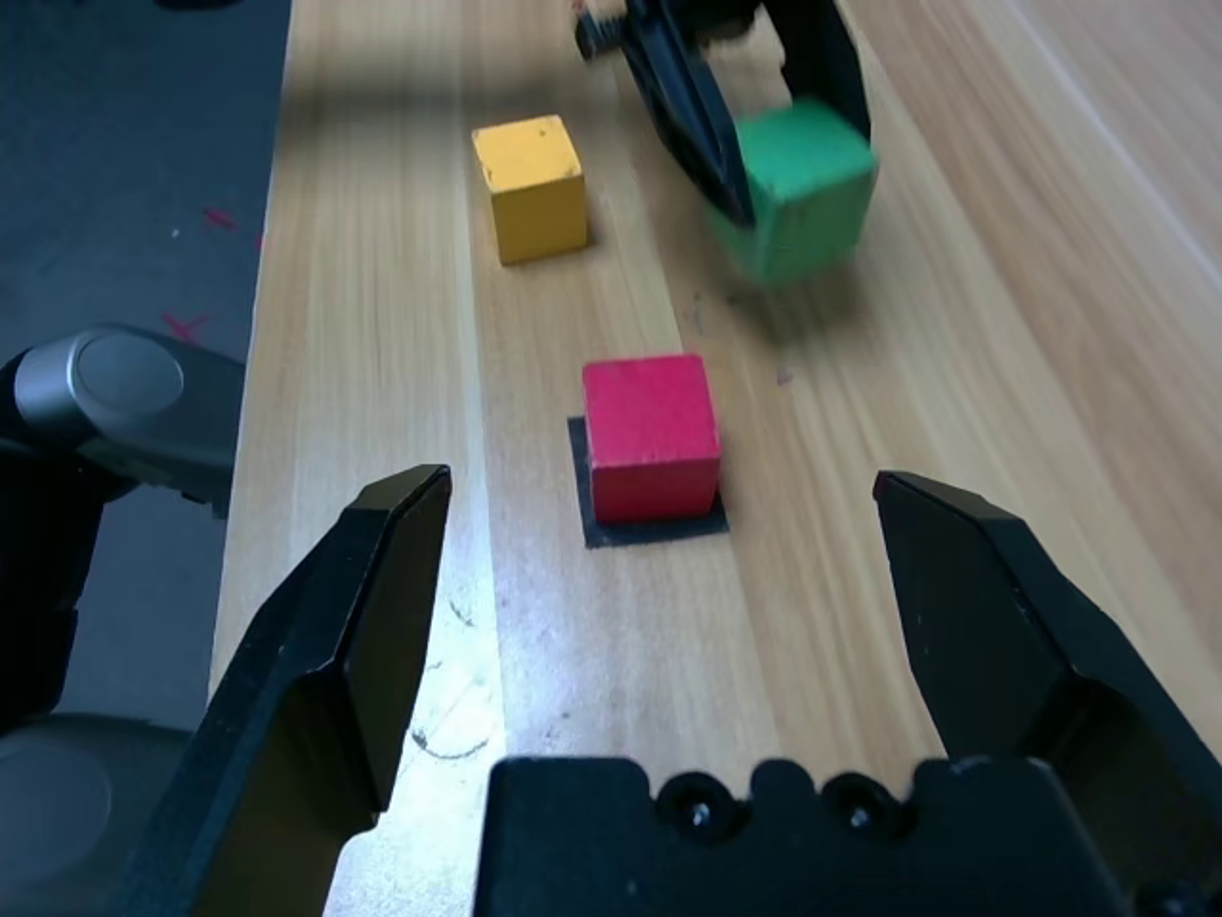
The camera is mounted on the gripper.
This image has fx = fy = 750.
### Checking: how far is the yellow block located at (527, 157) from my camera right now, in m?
0.305

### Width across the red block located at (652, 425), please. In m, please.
0.041

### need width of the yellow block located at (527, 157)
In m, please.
0.037

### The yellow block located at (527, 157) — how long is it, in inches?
2.1

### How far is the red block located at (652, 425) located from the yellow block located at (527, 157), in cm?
13.8

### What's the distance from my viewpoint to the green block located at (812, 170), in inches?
9.7

